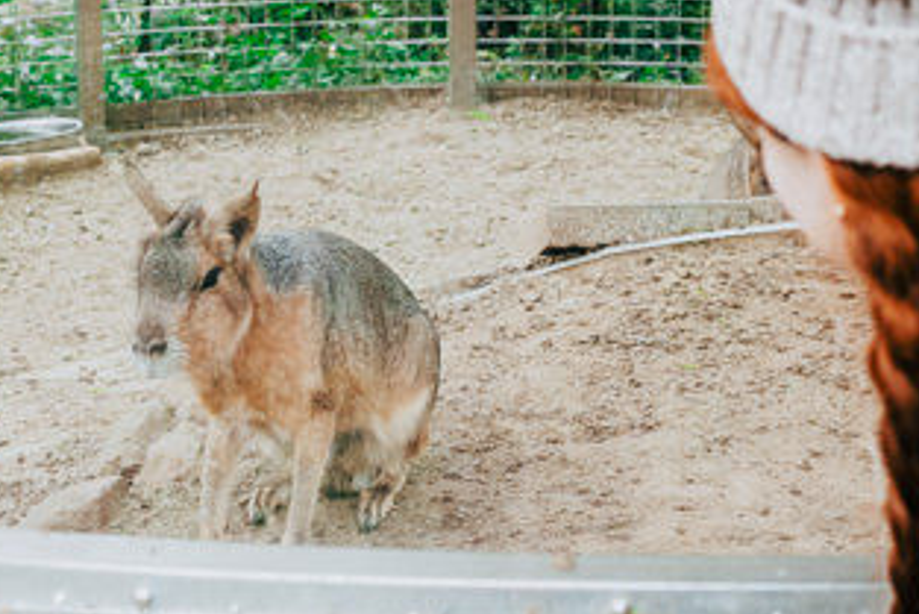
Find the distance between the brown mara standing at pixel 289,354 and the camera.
3.620 metres or so.

